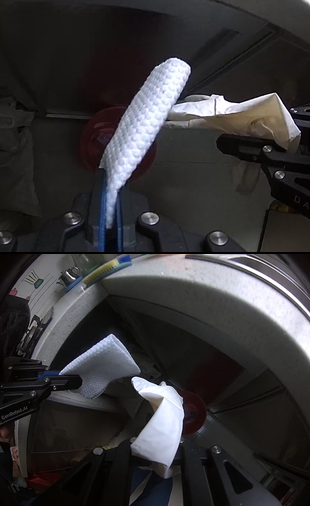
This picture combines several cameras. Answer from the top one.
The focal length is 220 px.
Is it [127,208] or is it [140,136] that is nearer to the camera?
[127,208]

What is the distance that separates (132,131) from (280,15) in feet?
0.604

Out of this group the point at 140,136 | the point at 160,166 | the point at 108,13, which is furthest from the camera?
the point at 160,166

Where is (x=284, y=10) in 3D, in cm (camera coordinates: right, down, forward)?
(12.8, -10.2, 16.2)

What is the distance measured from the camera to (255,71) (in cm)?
34.6

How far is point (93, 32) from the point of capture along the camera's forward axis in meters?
0.234

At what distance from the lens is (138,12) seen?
0.636ft

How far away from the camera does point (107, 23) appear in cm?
21.4

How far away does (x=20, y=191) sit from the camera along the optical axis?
0.561 m

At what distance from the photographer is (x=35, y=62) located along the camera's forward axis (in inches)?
11.98

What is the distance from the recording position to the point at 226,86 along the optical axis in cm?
43.8

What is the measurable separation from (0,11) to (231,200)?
3.442 feet

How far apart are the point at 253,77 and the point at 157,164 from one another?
568 mm

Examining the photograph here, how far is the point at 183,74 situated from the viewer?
0.119 meters

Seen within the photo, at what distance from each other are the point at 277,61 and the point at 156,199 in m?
0.689

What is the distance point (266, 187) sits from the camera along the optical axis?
41.31 inches

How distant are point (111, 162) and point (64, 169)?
0.711 m

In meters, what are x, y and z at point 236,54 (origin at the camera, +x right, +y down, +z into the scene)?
(0.124, -0.101, 0.299)

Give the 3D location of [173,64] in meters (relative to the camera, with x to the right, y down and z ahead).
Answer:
(0.011, -0.033, 0.118)

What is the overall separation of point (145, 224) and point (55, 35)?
0.795ft

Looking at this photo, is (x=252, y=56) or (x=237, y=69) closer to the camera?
(x=252, y=56)

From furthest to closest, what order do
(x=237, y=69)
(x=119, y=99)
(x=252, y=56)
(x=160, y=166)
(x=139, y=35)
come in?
(x=160, y=166)
(x=119, y=99)
(x=237, y=69)
(x=252, y=56)
(x=139, y=35)

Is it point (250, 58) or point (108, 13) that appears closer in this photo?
point (108, 13)
